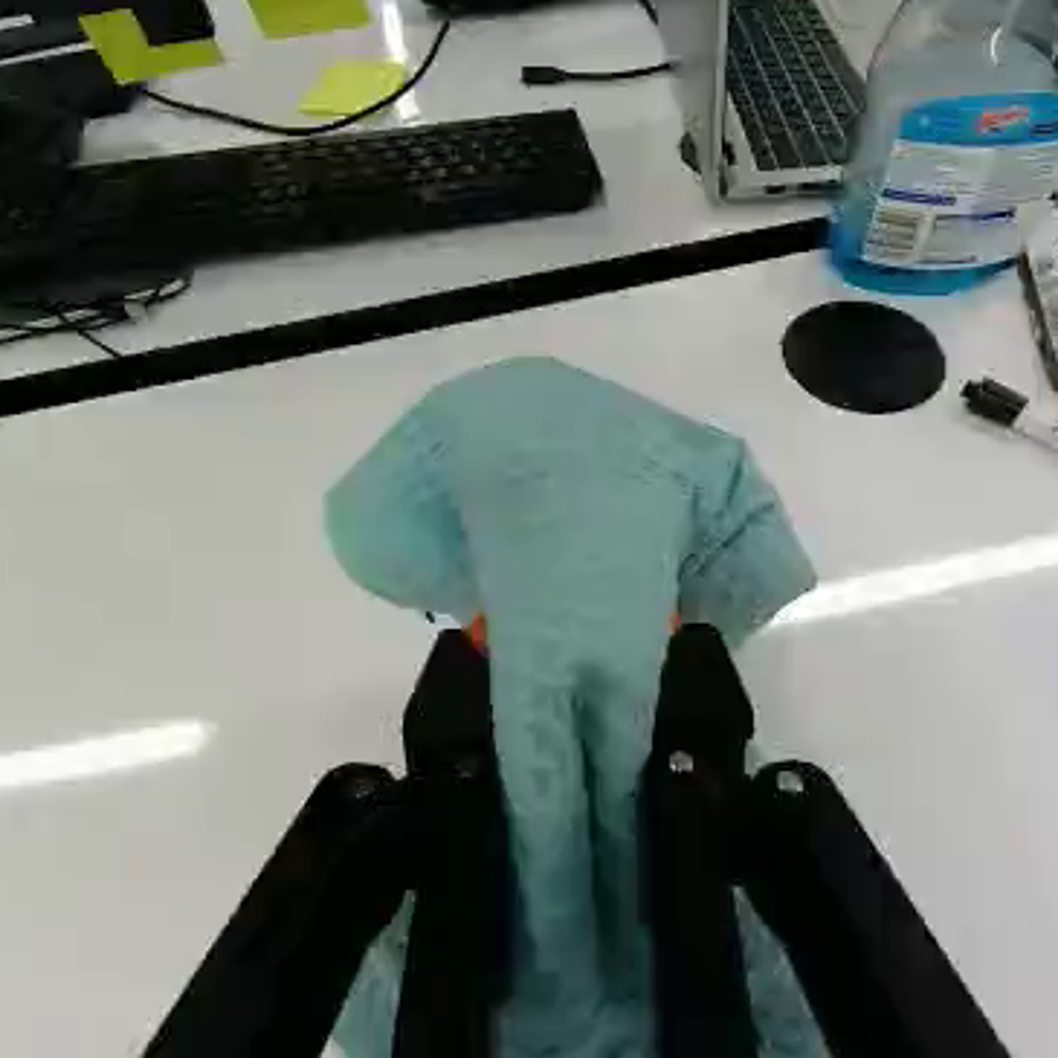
Which way the black keyboard at <282, 198> moves to reach the laptop at <769, 91>, left or right in the image: right.
Toward the laptop at <769, 91>, the round black disc at <862, 357> must move in the image in this vertical direction: up.
In this photo, the way the round black disc at <862, 357> must go, left or right, to reach the black keyboard at <282, 198> is left.
The way the black keyboard at <282, 198> must go, vertically in the frame, to land at the round black disc at <862, 357> is down.
